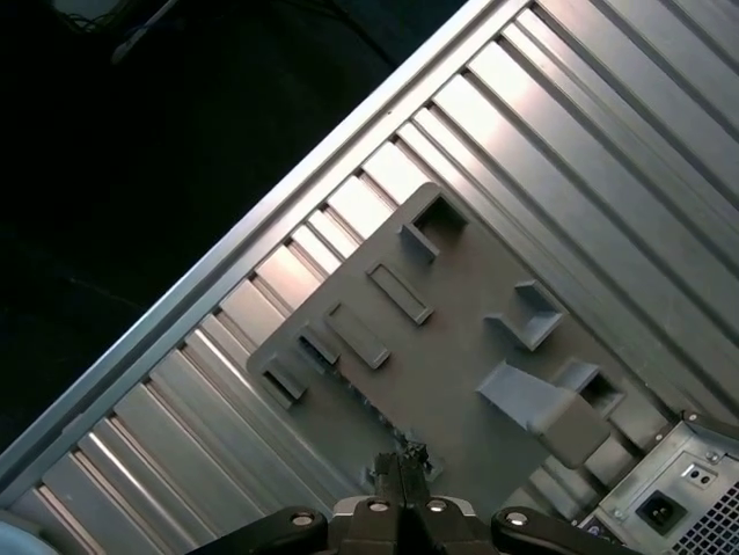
<question>I'd like to know the distance between the holder plate located at 462,335 and the spot at 533,459.
(A) 7.3 inches
(B) 12.1 inches
(C) 20.2 inches
(D) 4.3 inches</question>
<answer>(D) 4.3 inches</answer>
<question>I'd like to know the distance between the spot at 291,203 and the spot at 368,68.
(A) 71.2 inches
(B) 37.3 inches</question>
<answer>(B) 37.3 inches</answer>
<question>I'd like to know the distance between the spot at 535,124 and the spot at 673,481.
(A) 6.2 inches
(B) 11.2 inches</question>
<answer>(B) 11.2 inches</answer>
<question>I'd like to know the distance between the spot at 690,46 and the spot at 115,508.
(A) 23.1 inches
(B) 41.9 inches
(C) 12.7 inches
(D) 76.2 inches</question>
<answer>(A) 23.1 inches</answer>
<question>Looking at this photo, what's the depth of the holder plate located at 462,335?
(A) 13.9 inches
(B) 46.4 inches
(C) 31.0 inches
(D) 20.8 inches</question>
<answer>(A) 13.9 inches</answer>
<question>In terms of distance from the camera, by what margin does the spot at 368,68 exceed the spot at 291,203?
(A) 8.2 inches
(B) 32.1 inches
(C) 16.3 inches
(D) 4.2 inches</question>
<answer>(B) 32.1 inches</answer>
